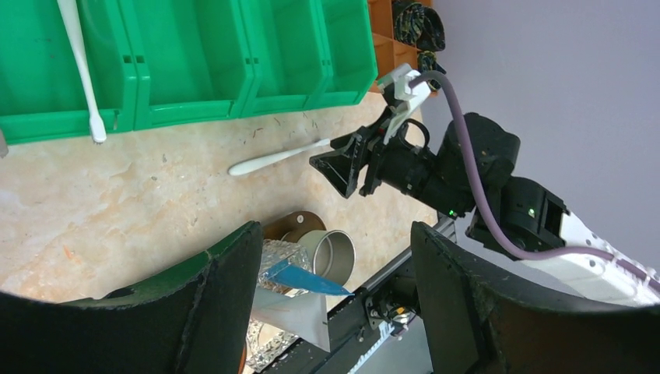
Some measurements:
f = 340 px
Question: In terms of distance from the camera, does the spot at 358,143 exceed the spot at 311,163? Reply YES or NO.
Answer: NO

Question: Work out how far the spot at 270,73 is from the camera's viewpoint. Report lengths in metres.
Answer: approx. 0.486 metres

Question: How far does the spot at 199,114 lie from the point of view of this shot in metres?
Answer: approx. 0.375 metres

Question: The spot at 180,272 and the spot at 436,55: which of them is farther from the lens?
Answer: the spot at 436,55

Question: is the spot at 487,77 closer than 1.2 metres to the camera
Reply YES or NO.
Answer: YES

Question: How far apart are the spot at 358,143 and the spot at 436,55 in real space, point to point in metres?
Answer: approx. 0.480 metres

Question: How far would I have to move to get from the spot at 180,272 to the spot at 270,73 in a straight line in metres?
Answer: approx. 0.442 metres

